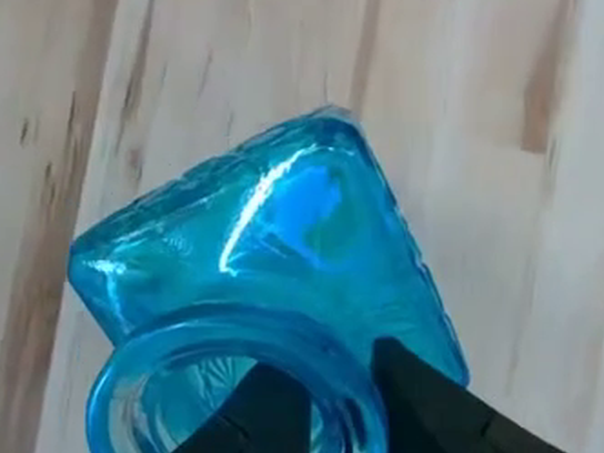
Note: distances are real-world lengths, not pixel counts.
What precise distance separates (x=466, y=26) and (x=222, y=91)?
103 millimetres

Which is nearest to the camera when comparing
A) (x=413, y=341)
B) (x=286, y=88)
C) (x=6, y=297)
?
(x=413, y=341)

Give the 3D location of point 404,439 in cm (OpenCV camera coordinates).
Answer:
(1.4, 2.9, 8.0)

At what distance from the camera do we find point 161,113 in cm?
20.9

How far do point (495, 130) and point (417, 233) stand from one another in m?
0.055

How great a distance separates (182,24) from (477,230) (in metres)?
0.137

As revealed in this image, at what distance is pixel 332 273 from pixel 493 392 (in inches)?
6.22

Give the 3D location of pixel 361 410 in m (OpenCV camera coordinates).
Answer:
(0.009, 0.029, 0.091)

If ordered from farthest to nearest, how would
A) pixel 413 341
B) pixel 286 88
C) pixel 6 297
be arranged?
pixel 286 88 > pixel 6 297 > pixel 413 341

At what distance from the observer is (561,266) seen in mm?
249

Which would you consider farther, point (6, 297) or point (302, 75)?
point (302, 75)

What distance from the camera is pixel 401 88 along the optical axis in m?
0.233

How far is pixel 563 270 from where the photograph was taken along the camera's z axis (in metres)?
0.250

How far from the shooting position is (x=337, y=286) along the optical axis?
11.2 centimetres

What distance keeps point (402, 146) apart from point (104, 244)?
145 millimetres

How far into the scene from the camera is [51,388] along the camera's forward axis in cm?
19.5

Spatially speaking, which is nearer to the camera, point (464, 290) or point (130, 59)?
point (130, 59)

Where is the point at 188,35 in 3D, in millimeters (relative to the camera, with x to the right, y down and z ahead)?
(-40, -67, 212)

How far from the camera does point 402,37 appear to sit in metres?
0.234

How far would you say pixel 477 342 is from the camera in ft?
0.779

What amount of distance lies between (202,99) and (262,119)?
2.3 cm

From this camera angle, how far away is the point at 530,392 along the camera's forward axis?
9.57 inches

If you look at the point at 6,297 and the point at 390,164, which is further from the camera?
the point at 390,164
